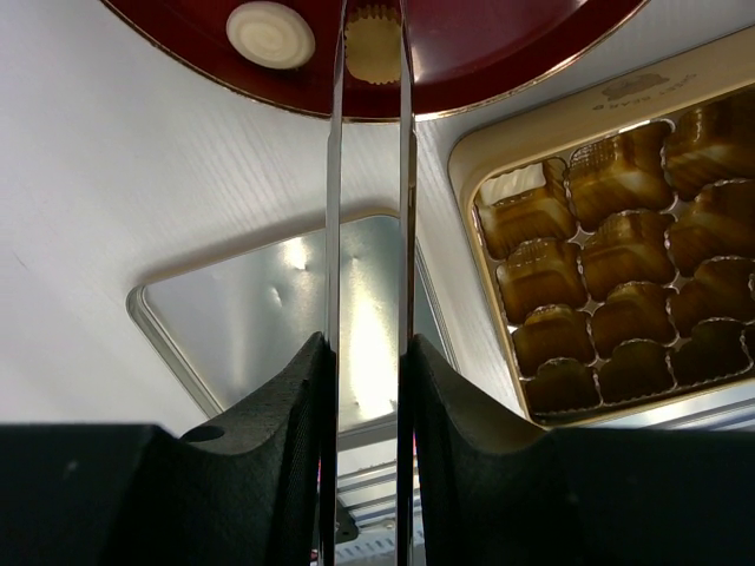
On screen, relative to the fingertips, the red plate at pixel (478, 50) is higher.
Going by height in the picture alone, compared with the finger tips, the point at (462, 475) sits lower.
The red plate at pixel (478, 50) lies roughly 15.4 cm from the fingertips.
